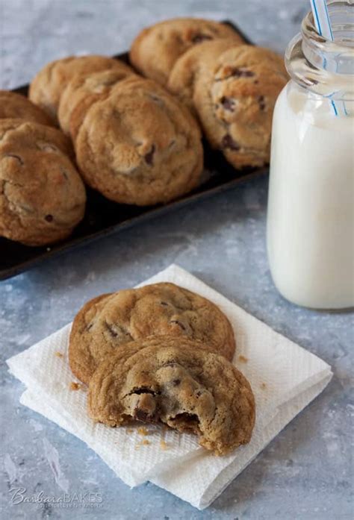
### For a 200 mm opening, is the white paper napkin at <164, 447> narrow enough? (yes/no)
yes

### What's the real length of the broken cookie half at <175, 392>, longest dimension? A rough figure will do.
around 78 mm

